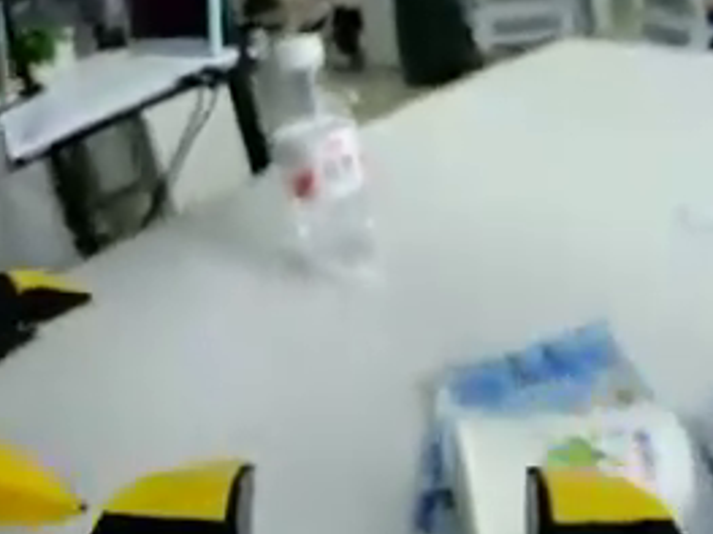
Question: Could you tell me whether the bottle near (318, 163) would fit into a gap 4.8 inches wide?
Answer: yes

